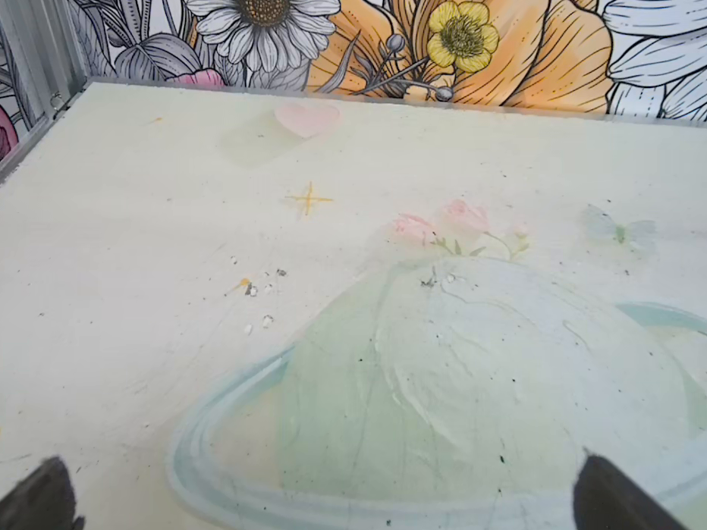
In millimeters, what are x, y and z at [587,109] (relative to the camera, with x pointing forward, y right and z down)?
(455, 209, -132)

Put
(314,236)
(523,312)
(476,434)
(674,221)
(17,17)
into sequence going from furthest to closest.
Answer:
1. (17,17)
2. (674,221)
3. (314,236)
4. (523,312)
5. (476,434)

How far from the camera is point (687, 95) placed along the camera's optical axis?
441 millimetres

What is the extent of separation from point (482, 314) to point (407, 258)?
51 millimetres

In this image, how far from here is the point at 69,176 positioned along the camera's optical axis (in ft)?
1.085

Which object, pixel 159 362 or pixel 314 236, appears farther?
pixel 314 236

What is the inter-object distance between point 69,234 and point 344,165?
0.179 meters

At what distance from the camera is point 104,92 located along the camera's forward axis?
0.406 m

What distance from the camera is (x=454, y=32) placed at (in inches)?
16.31

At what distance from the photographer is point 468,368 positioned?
0.252m

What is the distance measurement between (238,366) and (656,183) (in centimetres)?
30.6

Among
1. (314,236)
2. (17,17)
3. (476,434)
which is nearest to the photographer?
(476,434)

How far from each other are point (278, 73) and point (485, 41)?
0.183m

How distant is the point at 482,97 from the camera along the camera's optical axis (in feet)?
1.489

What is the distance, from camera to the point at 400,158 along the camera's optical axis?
0.365m

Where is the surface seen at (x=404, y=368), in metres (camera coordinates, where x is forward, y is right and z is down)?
(0.251, 0.023, 0.044)

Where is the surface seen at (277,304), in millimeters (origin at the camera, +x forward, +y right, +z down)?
(270, -41, 18)

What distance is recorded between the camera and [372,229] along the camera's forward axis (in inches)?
12.32

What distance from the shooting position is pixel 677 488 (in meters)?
0.222

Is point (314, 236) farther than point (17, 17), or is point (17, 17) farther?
point (17, 17)

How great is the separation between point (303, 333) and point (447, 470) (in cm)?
8.7

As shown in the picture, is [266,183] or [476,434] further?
[266,183]

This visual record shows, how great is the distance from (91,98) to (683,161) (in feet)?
1.520
